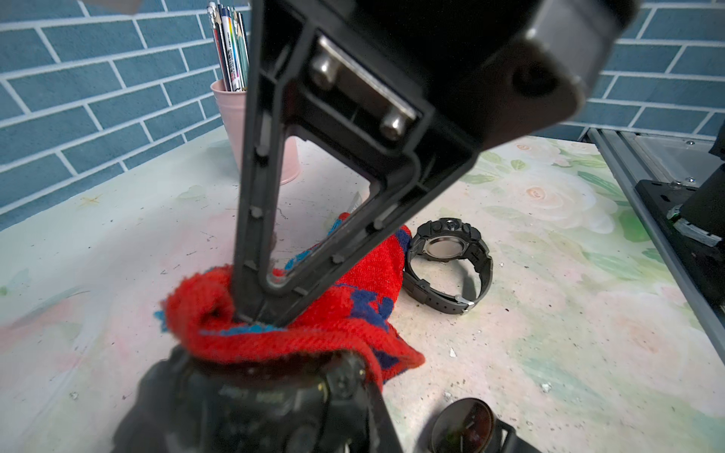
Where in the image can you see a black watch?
(236, 404)

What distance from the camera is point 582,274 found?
246mm

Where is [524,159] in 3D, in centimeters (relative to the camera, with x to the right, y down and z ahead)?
(27.9, -12.7, 41.5)

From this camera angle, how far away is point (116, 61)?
15.23 inches

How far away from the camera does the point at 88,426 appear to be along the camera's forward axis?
15.9 centimetres

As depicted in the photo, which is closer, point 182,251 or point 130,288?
point 130,288

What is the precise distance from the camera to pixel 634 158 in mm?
415

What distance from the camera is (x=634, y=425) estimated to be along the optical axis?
16.0 cm

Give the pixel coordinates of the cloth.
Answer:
(298, 336)

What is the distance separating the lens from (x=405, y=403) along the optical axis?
0.17m

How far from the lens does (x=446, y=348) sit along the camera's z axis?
0.19 meters

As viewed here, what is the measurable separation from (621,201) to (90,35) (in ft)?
2.47

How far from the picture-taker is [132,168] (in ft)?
1.43

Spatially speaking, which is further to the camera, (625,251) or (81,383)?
(625,251)

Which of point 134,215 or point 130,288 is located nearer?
point 130,288

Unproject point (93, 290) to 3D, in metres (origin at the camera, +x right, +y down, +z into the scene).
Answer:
(-0.243, 0.040, 0.235)

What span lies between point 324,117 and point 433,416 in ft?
0.58

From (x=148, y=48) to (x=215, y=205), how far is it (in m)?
0.32

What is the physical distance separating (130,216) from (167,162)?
0.465ft
